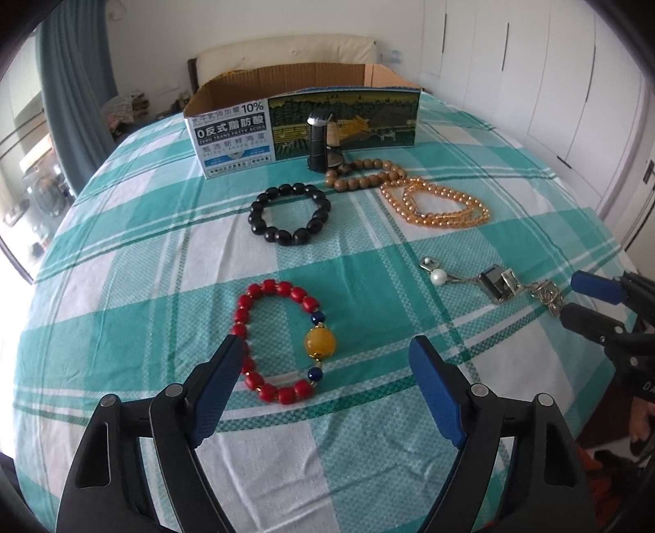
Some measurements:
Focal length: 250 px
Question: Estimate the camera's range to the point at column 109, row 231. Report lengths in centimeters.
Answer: 21.5

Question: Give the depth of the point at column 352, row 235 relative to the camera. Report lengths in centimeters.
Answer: 19.4

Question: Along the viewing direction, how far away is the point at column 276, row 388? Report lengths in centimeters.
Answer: 12.3

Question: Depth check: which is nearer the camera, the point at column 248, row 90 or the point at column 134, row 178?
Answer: point at column 134, row 178

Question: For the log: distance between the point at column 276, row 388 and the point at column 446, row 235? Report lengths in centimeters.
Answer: 17.3

